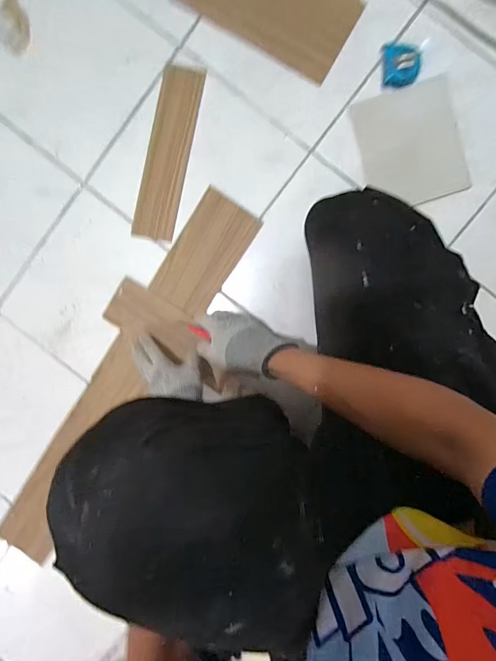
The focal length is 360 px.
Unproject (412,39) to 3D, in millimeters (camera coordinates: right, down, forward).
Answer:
(283, -501, 615)

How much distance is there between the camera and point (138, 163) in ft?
2.178

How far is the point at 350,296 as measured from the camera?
498 mm

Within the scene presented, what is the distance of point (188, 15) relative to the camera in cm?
64.9

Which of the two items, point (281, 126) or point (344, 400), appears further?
point (281, 126)

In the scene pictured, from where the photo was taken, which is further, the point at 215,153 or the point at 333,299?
the point at 215,153

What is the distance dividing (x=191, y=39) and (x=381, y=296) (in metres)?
0.585

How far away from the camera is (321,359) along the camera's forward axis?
45.3 centimetres

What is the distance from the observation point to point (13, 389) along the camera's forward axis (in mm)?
723

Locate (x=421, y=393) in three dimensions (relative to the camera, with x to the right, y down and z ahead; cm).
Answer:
(18.3, 6.6, 37.7)

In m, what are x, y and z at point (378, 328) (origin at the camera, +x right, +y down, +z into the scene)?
(0.173, -0.003, 0.472)

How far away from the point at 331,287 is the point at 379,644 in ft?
1.301

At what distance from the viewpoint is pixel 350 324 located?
0.495 meters

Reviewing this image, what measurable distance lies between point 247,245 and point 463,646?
0.582m

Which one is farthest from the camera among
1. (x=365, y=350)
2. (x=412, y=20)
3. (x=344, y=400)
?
(x=412, y=20)

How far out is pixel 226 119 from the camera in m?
0.644

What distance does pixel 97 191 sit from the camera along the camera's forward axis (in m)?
0.673

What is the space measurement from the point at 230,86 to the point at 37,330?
1.908 ft

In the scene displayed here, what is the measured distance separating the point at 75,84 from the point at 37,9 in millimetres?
142

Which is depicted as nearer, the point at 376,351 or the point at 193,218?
the point at 376,351

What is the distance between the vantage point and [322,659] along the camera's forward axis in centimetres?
26.0

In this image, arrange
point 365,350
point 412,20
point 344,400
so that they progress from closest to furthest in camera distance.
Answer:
point 344,400 → point 365,350 → point 412,20

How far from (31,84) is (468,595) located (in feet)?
3.054
